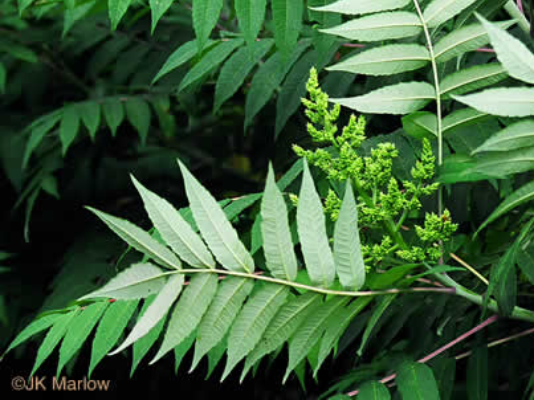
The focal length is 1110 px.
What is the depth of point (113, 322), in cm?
90.1
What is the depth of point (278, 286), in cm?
78.4
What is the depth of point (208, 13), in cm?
103.6
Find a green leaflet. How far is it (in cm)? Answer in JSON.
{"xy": [314, 232], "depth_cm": 76.3}
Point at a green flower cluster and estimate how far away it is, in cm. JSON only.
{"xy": [374, 183], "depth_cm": 81.7}
